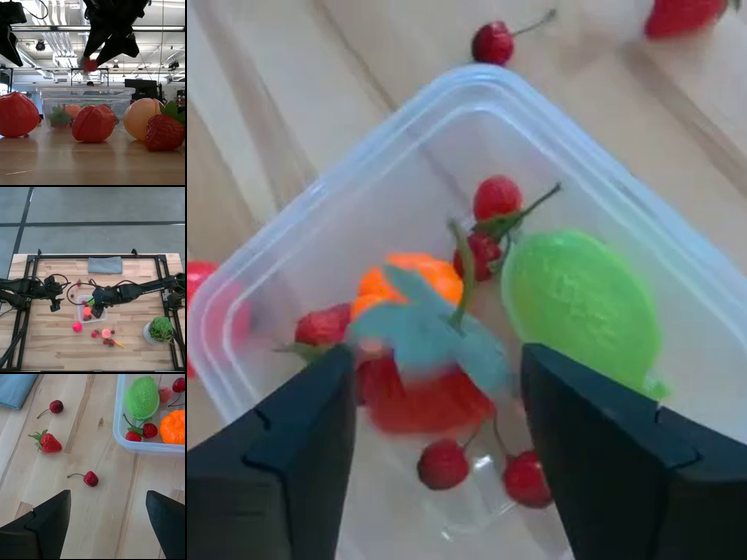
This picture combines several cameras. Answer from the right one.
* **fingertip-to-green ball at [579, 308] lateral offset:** Right by 5.5 cm
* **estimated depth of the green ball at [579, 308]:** 18.7 cm
